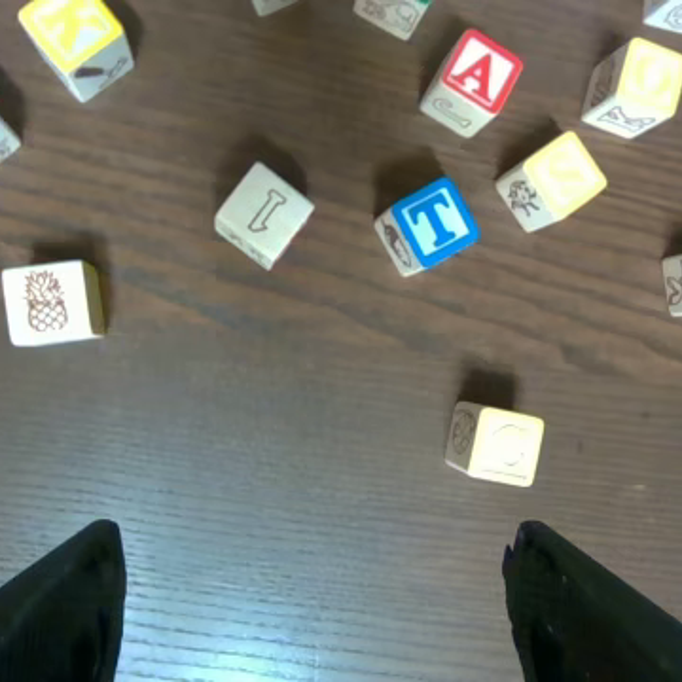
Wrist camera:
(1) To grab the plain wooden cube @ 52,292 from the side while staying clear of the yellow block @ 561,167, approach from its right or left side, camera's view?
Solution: left
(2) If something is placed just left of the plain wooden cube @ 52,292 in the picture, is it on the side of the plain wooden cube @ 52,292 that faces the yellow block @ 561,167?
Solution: no
